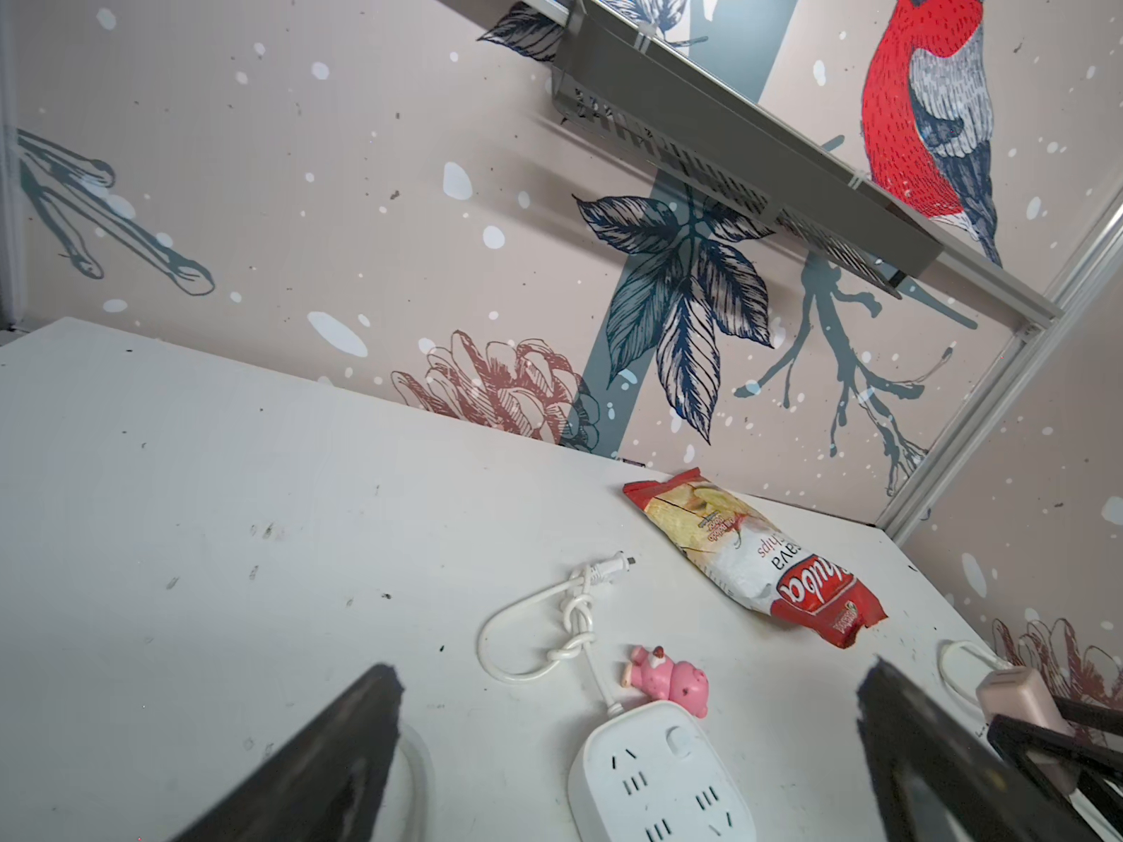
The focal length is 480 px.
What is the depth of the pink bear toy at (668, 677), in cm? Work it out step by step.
True size ≈ 6.2 cm
Opposite edges: (630, 661), (708, 694)
Apparent size = √((708 - 630)² + (694 - 661)²) = 85 px
Depth = focal length × true size / apparent size = 480 × 6.2 / 85 = 35.0 cm
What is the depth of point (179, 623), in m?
0.277
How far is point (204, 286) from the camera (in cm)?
47.6
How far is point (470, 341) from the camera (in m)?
0.571
